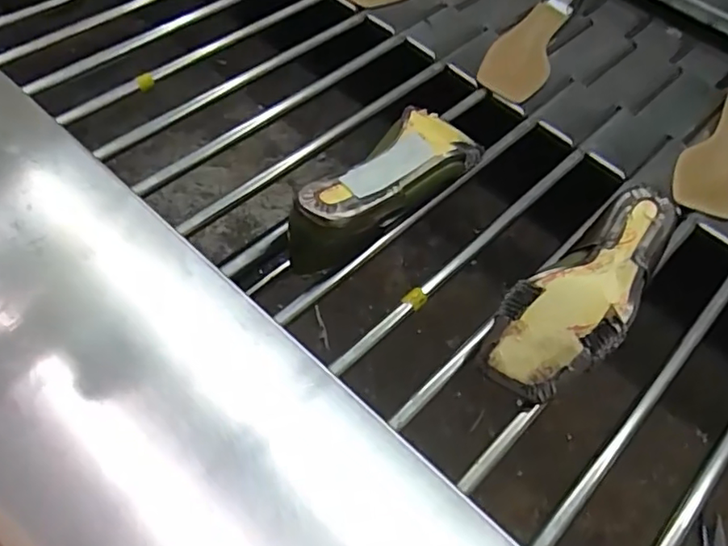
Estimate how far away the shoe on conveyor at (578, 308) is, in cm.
50.0
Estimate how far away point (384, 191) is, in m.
0.51
